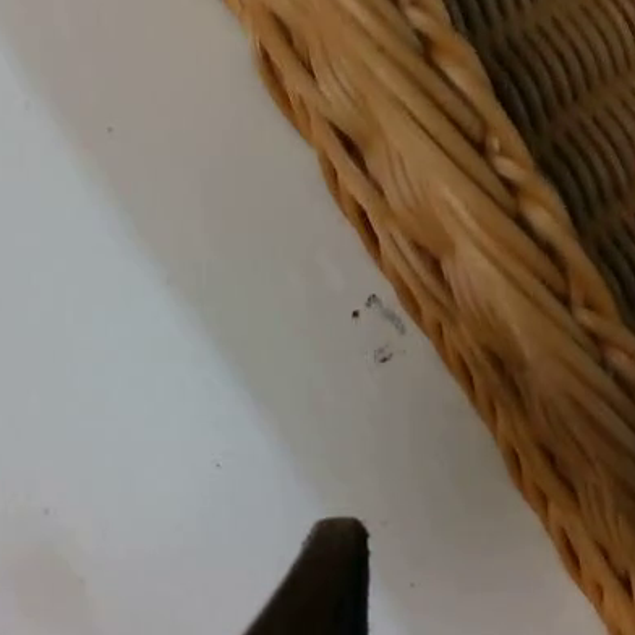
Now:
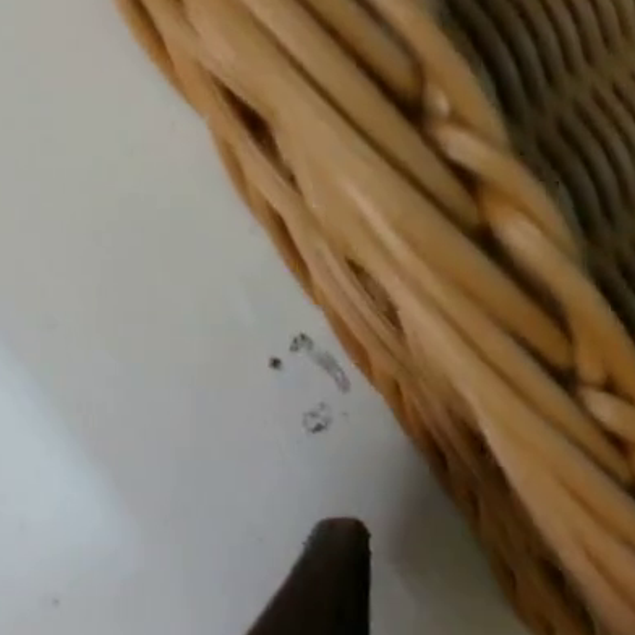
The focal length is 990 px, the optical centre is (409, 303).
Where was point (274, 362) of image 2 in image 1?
[354, 313]
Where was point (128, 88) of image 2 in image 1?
[256, 122]
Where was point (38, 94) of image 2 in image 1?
[199, 127]
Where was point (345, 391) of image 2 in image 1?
[402, 334]
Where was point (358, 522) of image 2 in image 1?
on the gripper
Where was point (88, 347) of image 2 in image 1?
[234, 299]
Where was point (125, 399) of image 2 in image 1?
[258, 334]
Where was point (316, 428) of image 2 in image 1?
[382, 360]
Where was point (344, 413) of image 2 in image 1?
[400, 350]
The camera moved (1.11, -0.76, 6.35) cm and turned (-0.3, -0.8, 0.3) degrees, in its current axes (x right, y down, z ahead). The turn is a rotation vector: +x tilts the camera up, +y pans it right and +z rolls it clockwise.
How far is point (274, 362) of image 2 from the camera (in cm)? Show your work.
In image 1: (354, 313)
Lens distortion: small
Without the rotation = (354, 313) rotated by (0.3, 0.8, -0.3) degrees = (368, 308)
Disparity in x = 368 - 274 = 94 px
Pixels from centre = 368 - 409 = -41 px
Depth = (focal length * move right - pixels from centre * move ahead) / disparity = (990 * 1.11 - (-41) * 6.35) / 94 = (1098.9 - (-260.35)) / 94 = 1359.25 / 94 = 14.5 cm
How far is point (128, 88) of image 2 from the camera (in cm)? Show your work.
In image 1: (256, 122)
Lens distortion: small
Without the rotation = (256, 122) rotated by (0.3, 0.8, -0.3) degrees = (269, 118)
Disparity in x = 269 - 128 = 141 px
Pixels from centre = 269 - 409 = -140 px
Depth = (focal length * move right - pixels from centre * move ahead) / disparity = (990 * 1.11 - (-140) * 6.35) / 141 = (1098.9 - (-889)) / 141 = 1987.9 / 141 = 14.1 cm
